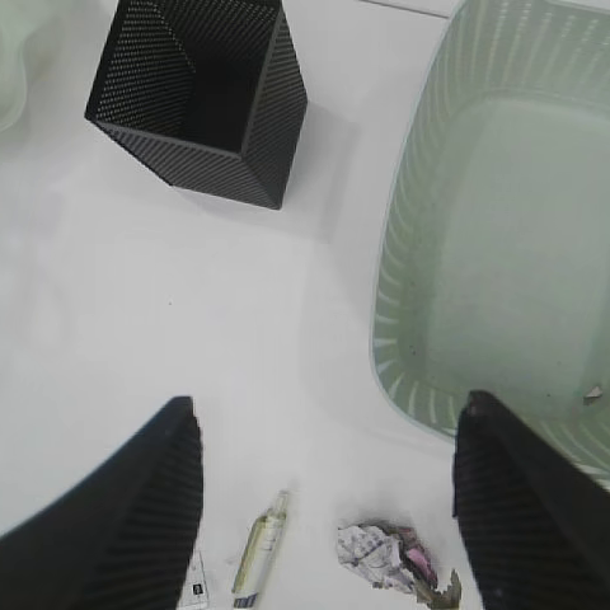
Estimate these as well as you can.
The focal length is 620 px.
How far do the arm's fingertips sit from the pale green basket seen at (x=558, y=266)? (in centimetres) Answer in a sentence.

The Euclidean distance from the gripper fingertips to the pale green basket seen at (x=558, y=266) is 26.6 cm.

